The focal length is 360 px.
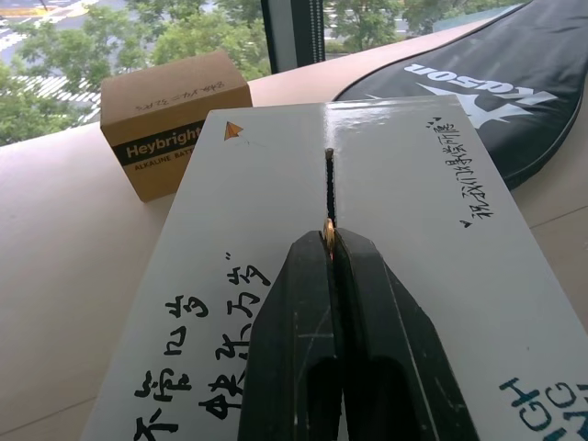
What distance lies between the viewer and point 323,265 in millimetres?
76

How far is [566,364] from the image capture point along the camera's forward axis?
0.090m

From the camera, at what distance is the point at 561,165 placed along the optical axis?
0.305 metres

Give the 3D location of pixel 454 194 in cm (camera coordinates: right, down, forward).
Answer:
(5.7, -1.0, 12.9)

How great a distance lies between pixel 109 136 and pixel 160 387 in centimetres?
25.1

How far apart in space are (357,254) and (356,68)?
44.5cm

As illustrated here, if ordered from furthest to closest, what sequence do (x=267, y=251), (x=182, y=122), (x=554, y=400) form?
1. (x=182, y=122)
2. (x=267, y=251)
3. (x=554, y=400)

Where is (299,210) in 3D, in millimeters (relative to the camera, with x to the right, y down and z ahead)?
(1, -4, 128)

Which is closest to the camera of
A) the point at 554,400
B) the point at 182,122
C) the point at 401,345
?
the point at 401,345

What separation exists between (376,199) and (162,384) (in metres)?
0.088

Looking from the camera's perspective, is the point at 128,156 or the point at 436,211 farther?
the point at 128,156

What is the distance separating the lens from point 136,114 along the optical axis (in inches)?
11.28

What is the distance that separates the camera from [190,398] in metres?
0.090

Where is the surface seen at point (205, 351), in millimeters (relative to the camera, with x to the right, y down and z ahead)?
(-24, 35, 98)

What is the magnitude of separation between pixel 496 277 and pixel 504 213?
28 mm

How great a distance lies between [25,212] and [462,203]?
1.269 feet

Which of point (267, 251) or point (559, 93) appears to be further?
point (559, 93)

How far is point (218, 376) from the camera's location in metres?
0.093

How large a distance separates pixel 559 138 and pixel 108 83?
1.339ft

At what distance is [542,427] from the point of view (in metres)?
0.081

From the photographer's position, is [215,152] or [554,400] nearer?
[554,400]

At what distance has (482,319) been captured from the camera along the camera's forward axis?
0.325ft

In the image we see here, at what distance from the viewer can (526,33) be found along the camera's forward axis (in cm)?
41.9
